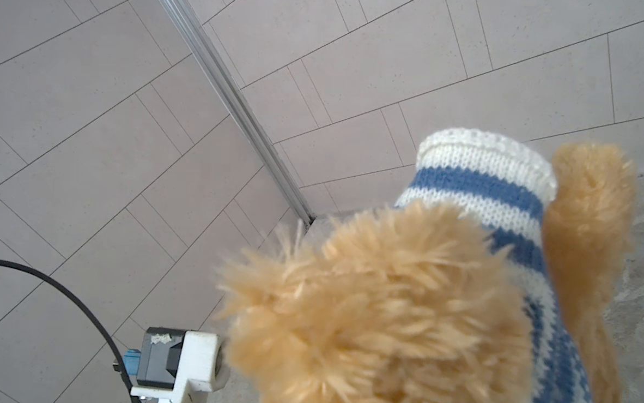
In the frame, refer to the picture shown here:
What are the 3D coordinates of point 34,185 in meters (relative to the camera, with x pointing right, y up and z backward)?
(-0.439, 0.021, -0.566)

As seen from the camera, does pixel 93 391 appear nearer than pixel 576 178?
No

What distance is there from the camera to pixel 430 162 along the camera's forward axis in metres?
0.116

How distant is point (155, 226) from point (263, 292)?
0.677 m

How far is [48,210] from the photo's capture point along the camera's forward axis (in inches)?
22.59

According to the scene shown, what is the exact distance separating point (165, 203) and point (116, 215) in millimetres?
91

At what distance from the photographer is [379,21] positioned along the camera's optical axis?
1.995 feet

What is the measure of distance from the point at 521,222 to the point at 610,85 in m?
0.551

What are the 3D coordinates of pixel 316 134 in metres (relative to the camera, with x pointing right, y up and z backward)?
(-0.015, 0.127, -0.804)

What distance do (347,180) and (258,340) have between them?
0.769 metres

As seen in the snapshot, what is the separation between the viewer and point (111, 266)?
624 mm

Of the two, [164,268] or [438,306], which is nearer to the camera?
[438,306]

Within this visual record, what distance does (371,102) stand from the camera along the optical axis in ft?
2.292

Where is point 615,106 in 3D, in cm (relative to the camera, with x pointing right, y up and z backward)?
(40.6, 12.0, -52.1)

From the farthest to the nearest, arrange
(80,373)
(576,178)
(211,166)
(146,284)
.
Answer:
(211,166)
(146,284)
(80,373)
(576,178)

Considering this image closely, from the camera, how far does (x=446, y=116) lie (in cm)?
64.6

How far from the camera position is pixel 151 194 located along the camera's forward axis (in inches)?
27.27

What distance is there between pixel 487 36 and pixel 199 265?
625mm

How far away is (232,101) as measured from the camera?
828 millimetres

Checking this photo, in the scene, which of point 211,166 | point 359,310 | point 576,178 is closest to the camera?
point 359,310

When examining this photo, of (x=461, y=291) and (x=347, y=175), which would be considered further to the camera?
(x=347, y=175)

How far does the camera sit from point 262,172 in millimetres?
890

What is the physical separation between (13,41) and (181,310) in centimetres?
47.9
